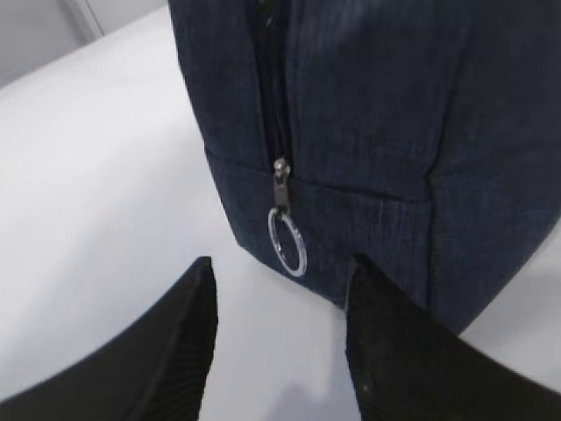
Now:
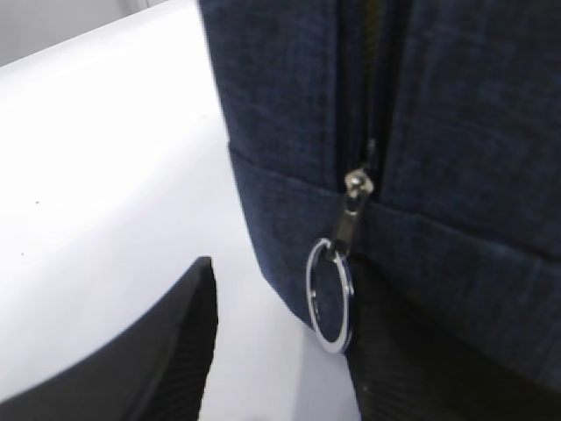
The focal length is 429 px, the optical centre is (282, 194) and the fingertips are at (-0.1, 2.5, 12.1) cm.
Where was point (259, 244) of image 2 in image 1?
[231, 214]
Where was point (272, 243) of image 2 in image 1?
[239, 212]
